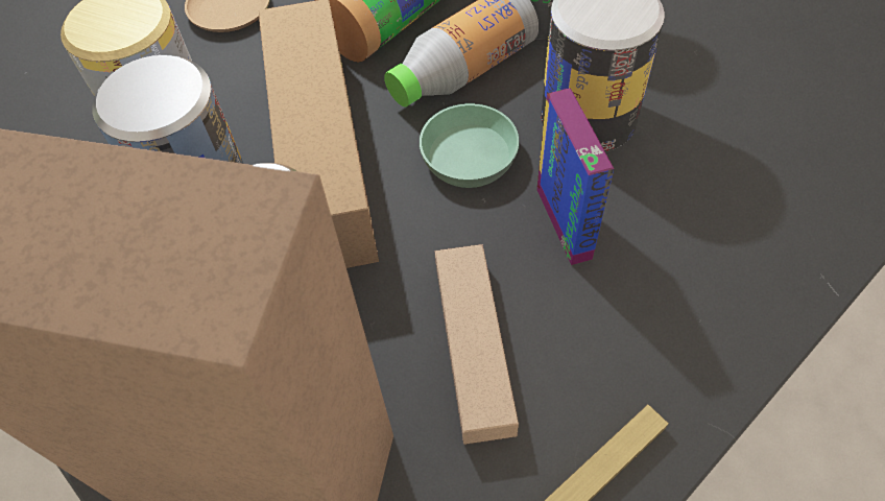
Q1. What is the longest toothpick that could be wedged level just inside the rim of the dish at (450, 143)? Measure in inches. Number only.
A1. 3

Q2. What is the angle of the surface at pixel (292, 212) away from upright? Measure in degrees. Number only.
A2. 90

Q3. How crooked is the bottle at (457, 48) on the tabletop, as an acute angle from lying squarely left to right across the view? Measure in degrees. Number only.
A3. 40

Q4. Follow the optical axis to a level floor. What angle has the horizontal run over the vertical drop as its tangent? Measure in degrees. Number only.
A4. 33

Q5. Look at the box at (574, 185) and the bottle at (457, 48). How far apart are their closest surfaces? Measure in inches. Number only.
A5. 4

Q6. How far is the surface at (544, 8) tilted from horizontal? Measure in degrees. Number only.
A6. 90

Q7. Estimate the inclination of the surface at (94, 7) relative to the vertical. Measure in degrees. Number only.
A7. 90

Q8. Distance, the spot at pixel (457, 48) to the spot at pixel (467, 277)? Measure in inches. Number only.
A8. 7

